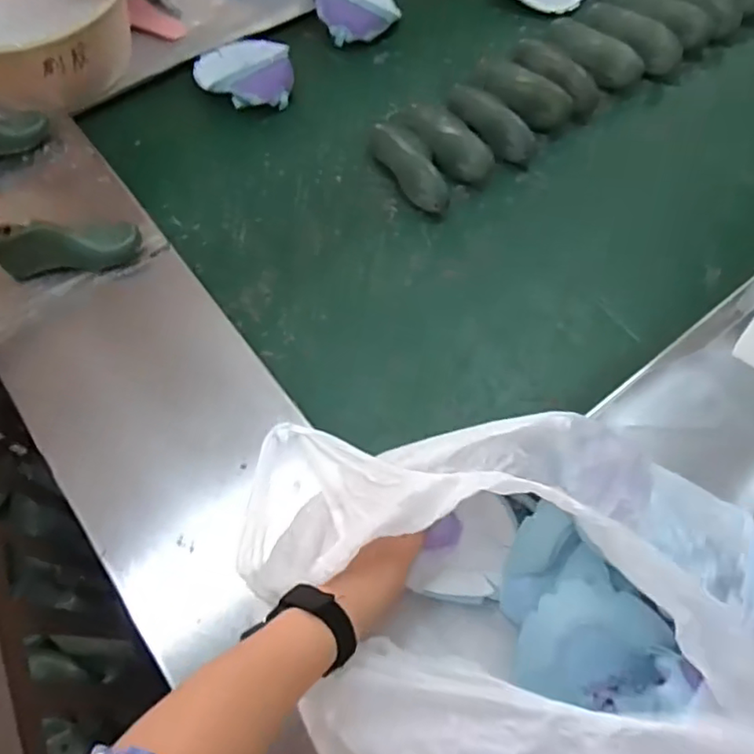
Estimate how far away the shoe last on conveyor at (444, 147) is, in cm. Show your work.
Edge pixels: (411, 104), (485, 179)
Physical size ≈ 14.6 cm
Size in pixels = √((485 − 411)² + (179 − 104)²) = 105 px
Focal length ≈ 610 px
Distance from the camera = focal length × physical size ÷ size in pixels = 610 × 14.6 ÷ 105 = 84.8 cm
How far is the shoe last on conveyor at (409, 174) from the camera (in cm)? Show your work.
Edge pixels: (375, 124), (445, 210)
Physical size ≈ 15.1 cm
Size in pixels = √((445 − 375)² + (210 − 124)²) = 111 px
Distance from the camera = focal length × physical size ÷ size in pixels = 610 × 15.1 ÷ 111 = 83.0 cm
